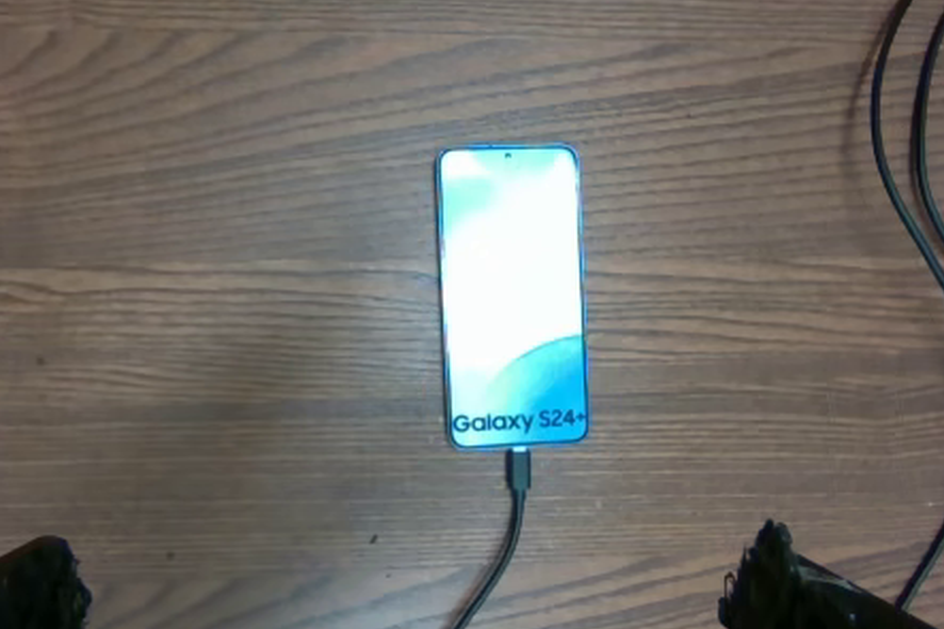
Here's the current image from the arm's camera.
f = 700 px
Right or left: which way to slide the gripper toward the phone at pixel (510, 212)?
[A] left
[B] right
B
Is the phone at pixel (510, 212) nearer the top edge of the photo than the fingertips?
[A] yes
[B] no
A
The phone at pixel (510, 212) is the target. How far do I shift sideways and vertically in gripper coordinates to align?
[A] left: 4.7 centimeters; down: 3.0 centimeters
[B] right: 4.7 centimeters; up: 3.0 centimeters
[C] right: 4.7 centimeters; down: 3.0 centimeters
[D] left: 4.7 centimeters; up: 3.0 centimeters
C
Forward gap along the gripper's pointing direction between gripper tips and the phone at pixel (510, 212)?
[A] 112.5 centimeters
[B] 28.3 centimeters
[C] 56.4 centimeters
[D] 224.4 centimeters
B
